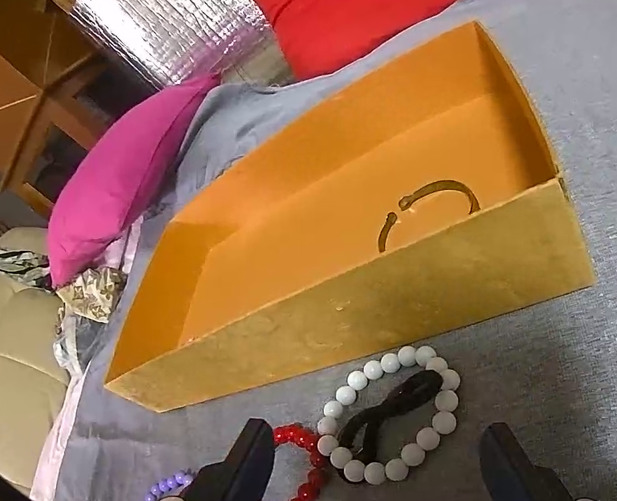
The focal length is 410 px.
Q: Could you estimate how far pixel (471,208) is from the camera (cm)?
A: From the look of it, pixel (471,208) is 20.7 centimeters from the camera.
Q: For pixel (411,199) and pixel (446,296), how much farther from the camera is the first (cm)?
A: Seen from the camera, pixel (411,199) lies further off than pixel (446,296) by about 8.7 centimeters.
Q: What's the z-distance of pixel (398,117) from the camera (cm)?
A: Pixel (398,117) appears at a camera distance of 31.0 centimeters.
